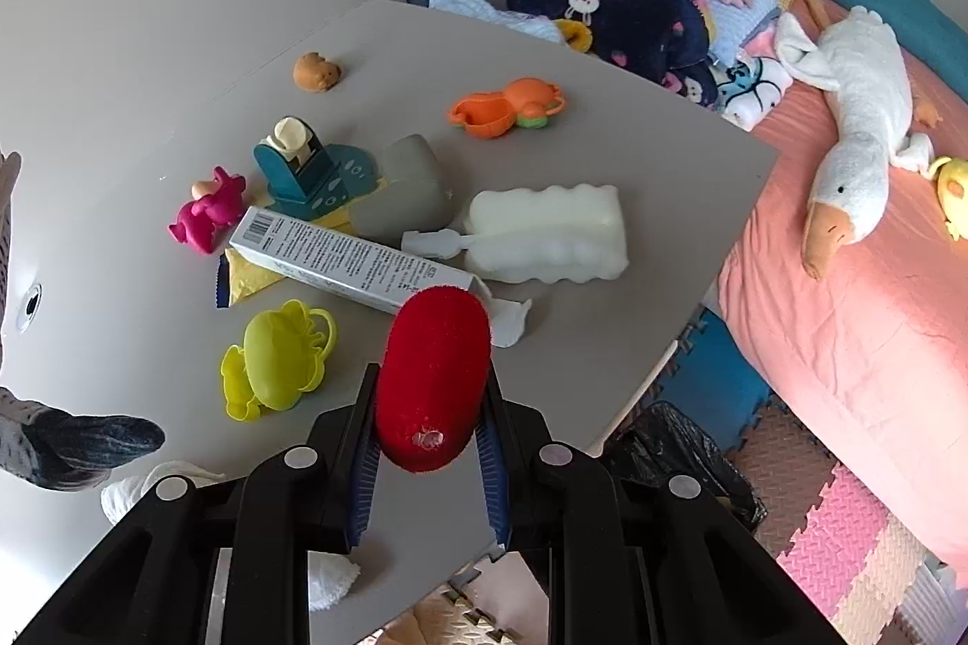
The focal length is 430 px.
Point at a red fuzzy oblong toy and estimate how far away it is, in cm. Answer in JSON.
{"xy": [438, 345], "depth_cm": 9.8}
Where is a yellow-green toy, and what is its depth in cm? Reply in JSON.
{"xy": [279, 361], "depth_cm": 19.7}
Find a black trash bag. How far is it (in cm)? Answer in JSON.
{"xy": [664, 443], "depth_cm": 63.2}
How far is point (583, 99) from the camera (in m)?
0.286
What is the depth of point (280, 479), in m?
0.070
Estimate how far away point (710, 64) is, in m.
0.552
